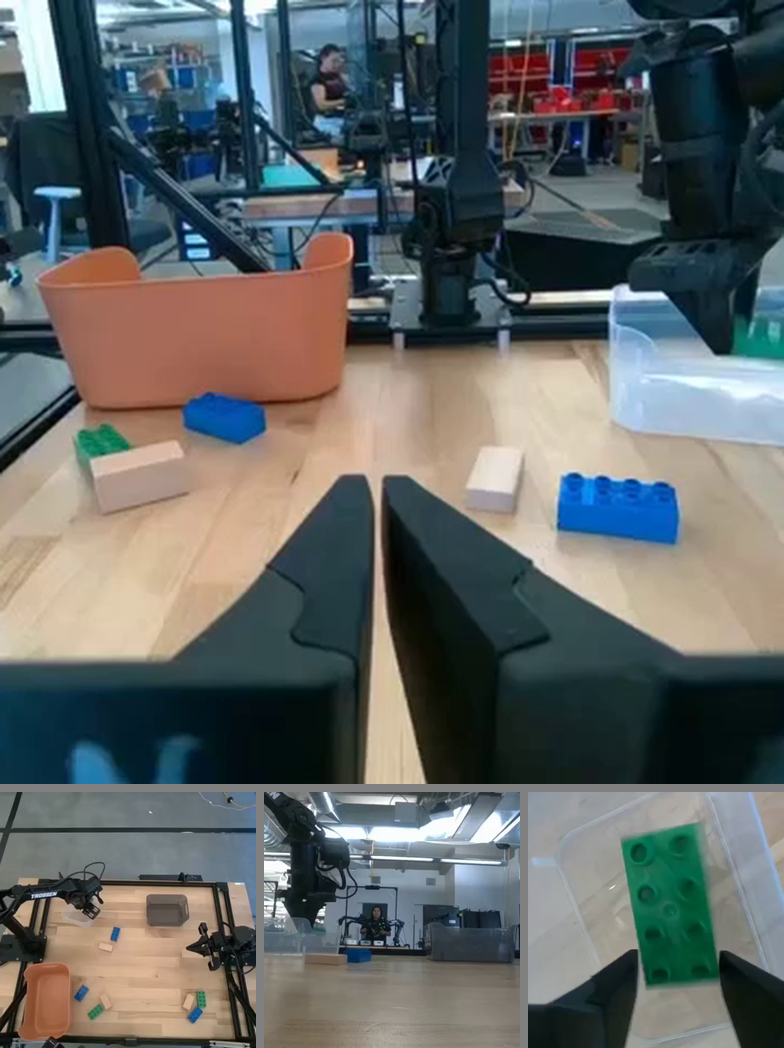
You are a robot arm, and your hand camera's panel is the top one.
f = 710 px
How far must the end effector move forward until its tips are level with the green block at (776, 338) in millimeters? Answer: 335
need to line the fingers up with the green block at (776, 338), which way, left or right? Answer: right
